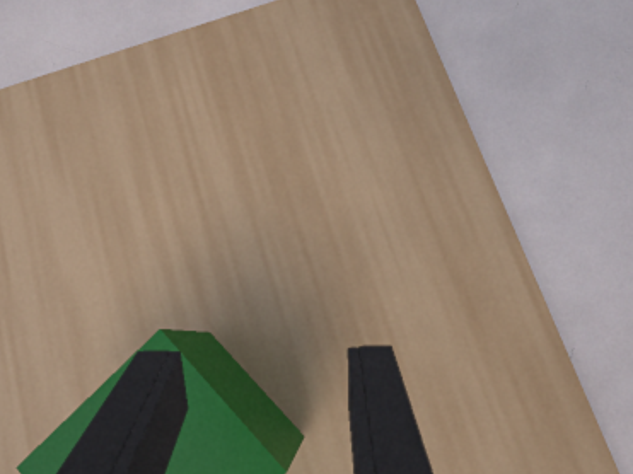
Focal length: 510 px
- If I'm looking through this camera, how far away is the cube seen at (210, 445) in centimeters?
- approximately 11.5 centimeters
- Could you work out the distance between the cube seen at (210, 445) and point (231, 16) in centimeters?
- approximately 14.8 centimeters
- Quick one: depth of point (243, 420) in centimeters?
- approximately 11.7 centimeters
- Say how far point (243, 420) is from point (604, 300). Measure in centimeters.
- approximately 11.8 centimeters
- In this picture, how far from the camera is point (379, 7) in centimeters?
- approximately 18.3 centimeters
- Checking: how far is point (499, 181) from my camera right now in centimeters?
- approximately 16.9 centimeters
